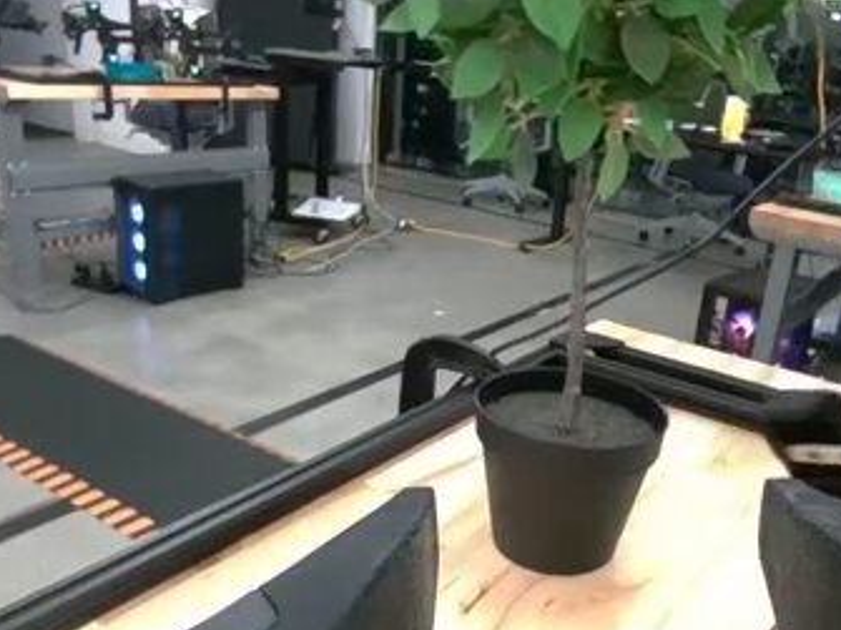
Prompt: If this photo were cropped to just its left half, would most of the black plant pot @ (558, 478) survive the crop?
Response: No.

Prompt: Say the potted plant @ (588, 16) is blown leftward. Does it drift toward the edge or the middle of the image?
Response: The middle.

